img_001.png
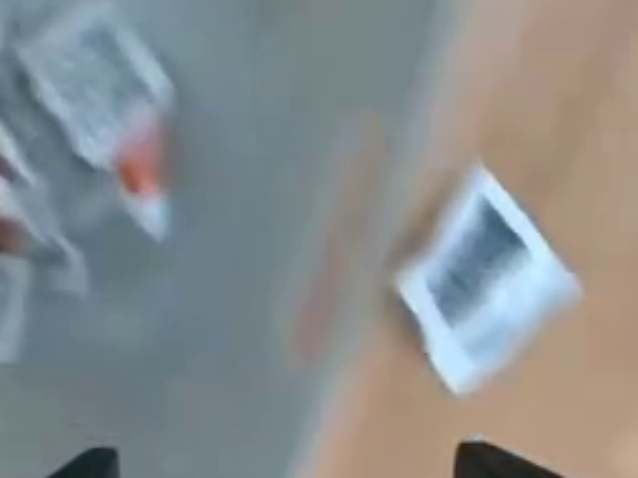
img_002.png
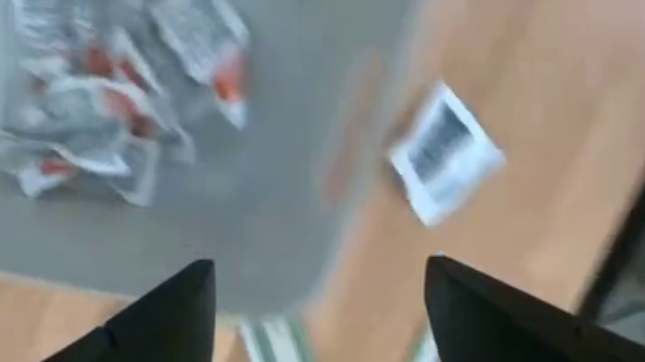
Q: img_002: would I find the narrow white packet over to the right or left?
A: right
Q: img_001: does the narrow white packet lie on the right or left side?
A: right
